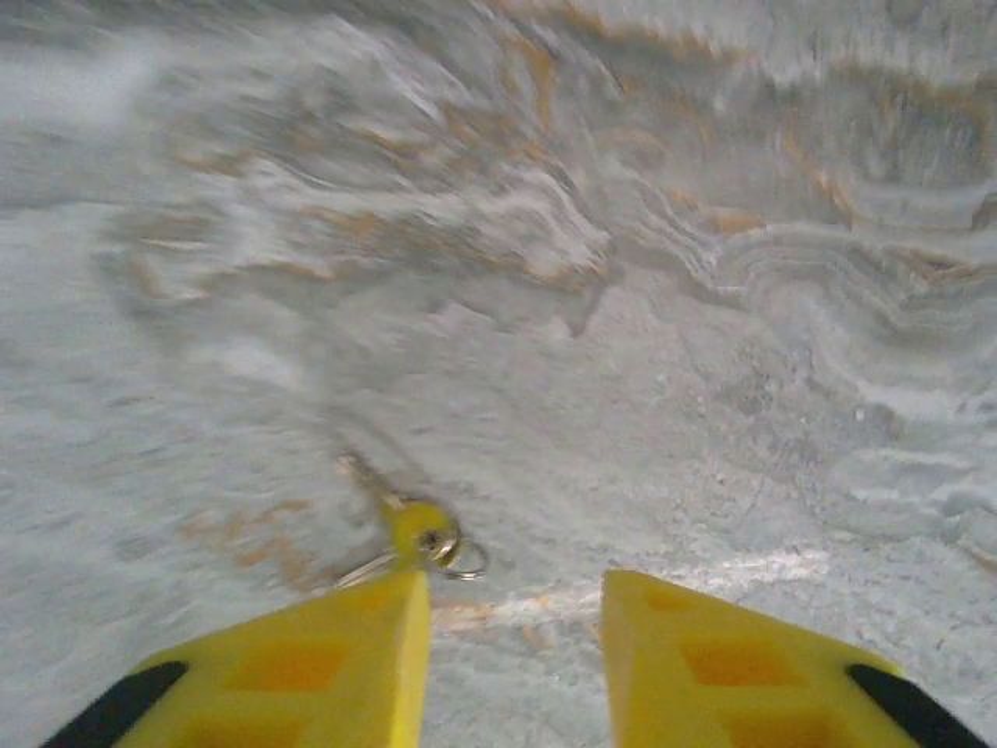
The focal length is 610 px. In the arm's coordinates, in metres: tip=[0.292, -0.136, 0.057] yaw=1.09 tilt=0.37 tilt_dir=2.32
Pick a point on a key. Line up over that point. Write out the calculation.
Key: pixel (421, 530)
Going straight down, the gripper lands at: (488, 509)
Offset right in the image ~ -0.015 m
Offset up in the image ~ -0.004 m
Image right, in the arm's axes = (cos(yaw), sin(yaw)) = (cos(1.09), sin(1.09)) = (0.462, 0.887)
Image up, in the arm's axes = (-sin(yaw), cos(yaw)) = (-0.887, 0.462)
Move = offset right * image right + offset up * image up = -0.015 * (0.462, 0.887) + (-0.004) * (-0.887, 0.462) = (-0.003, -0.015) m
New position = tip + move = (0.292, -0.136) + (-0.003, -0.015) = (0.289, -0.151) m
Distance to move = sqrt((-0.003)**2 + (-0.015)**2) = 0.015 m
Lined up to begin with (within 0.02 m)? 0.015 < 0.02, so yes
